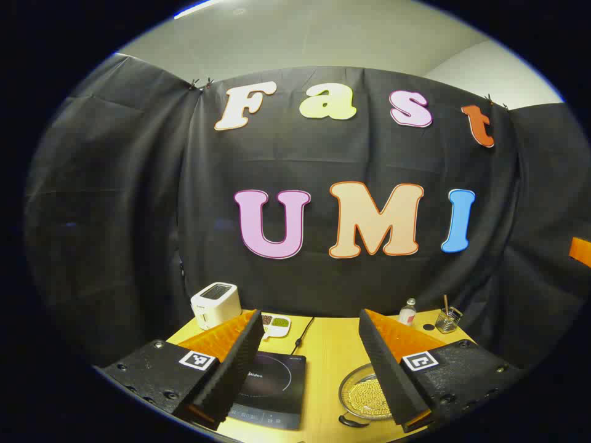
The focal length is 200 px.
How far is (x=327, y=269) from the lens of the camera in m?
0.695

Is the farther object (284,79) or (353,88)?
(284,79)

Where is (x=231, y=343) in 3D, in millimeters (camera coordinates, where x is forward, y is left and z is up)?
(92, 40, -82)

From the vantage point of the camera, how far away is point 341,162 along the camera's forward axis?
2.127 ft

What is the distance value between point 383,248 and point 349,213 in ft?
0.612

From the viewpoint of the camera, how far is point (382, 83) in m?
0.576

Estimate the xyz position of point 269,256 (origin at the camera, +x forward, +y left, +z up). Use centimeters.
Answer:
(74.8, 10.3, -15.5)

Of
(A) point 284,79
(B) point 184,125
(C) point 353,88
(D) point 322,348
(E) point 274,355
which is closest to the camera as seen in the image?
(E) point 274,355

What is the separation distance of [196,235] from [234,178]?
0.343m

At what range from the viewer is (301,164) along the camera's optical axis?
684 mm

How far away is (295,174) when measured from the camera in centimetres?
69.2

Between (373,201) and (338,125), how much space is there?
0.349 meters

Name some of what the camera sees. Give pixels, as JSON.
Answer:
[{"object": "square black-and-white coded marker", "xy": [196, 360]}, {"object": "induction cooktop", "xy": [281, 381]}]

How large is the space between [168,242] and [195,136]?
604 millimetres

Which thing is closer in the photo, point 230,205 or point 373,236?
point 373,236

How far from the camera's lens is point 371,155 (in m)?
0.616

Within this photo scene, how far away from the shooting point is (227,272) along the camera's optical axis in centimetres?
79.8

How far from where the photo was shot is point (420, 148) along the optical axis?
0.567m
